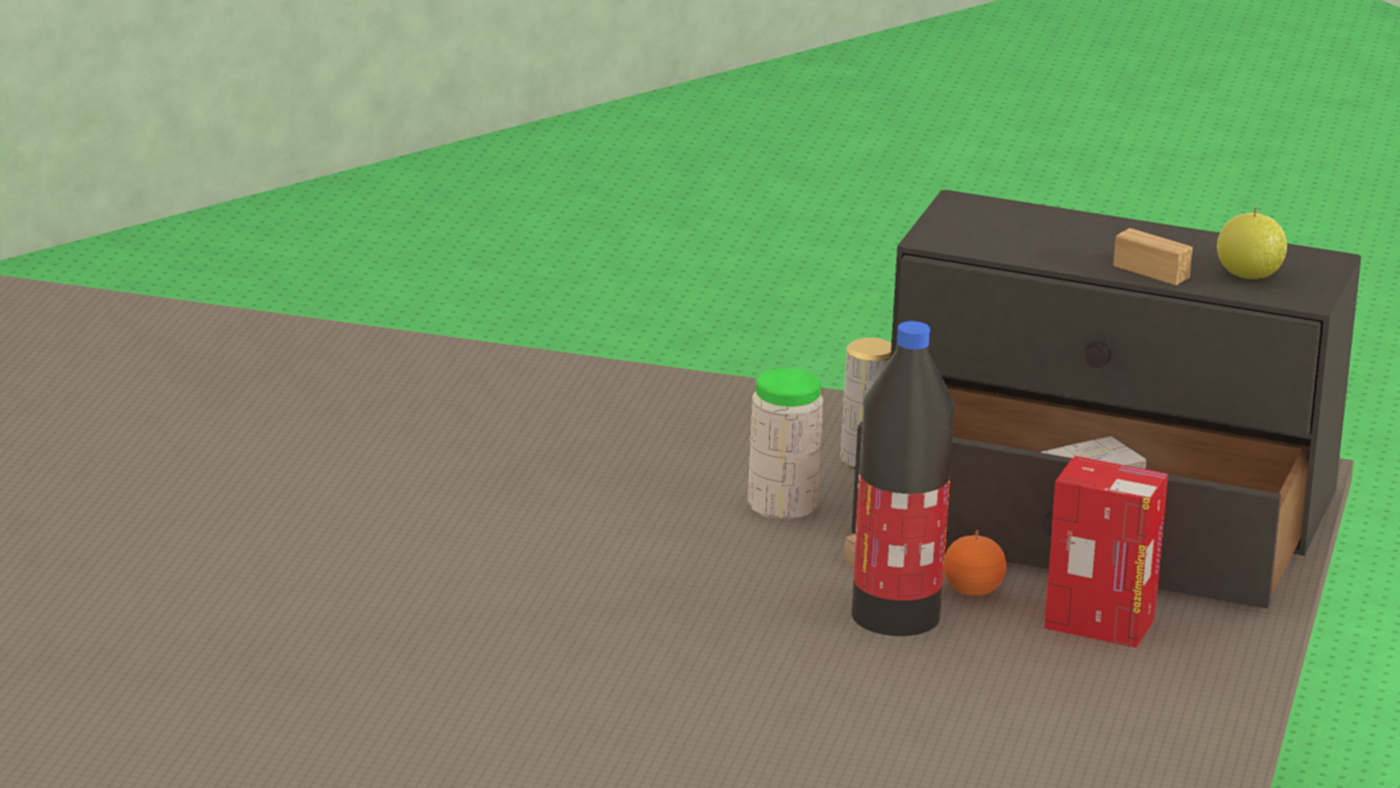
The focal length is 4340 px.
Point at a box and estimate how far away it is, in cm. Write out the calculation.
Pixel: (1105, 551)
Opposite edges: (1097, 639), (1112, 463)
Size in the image = sqrt((1112 - 1097)^2 + (639 - 463)^2) = 177 px
True size ≈ 17.5 cm
Distance from the camera = focal length * true size / size in the image = 4340 * 17.5 / 177 = 429.1 cm
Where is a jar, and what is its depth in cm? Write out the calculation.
Pixel: (785, 444)
Opposite edges: (782, 520), (789, 368)
Size in the image = sqrt((789 - 782)^2 + (520 - 368)^2) = 152 px
True size ≈ 15.7 cm
Distance from the camera = focal length * true size / size in the image = 4340 * 15.7 / 152 = 448.3 cm
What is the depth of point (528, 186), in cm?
690.5
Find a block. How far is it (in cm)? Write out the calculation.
Pixel: (1152, 256)
Opposite edges: (1115, 245), (1189, 267)
Size in the image = sqrt((1189 - 1115)^2 + (267 - 245)^2) = 77 px
True size ≈ 8.0 cm
Distance from the camera = focal length * true size / size in the image = 4340 * 8.0 / 77 = 450.9 cm
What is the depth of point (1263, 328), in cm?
435.5
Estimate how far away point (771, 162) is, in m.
7.04
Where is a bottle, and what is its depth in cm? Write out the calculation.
Pixel: (903, 492)
Opposite edges: (893, 635), (914, 322)
Size in the image = sqrt((914 - 893)^2 + (635 - 322)^2) = 314 px
True size ≈ 31.9 cm
Distance from the camera = focal length * true size / size in the image = 4340 * 31.9 / 314 = 440.9 cm
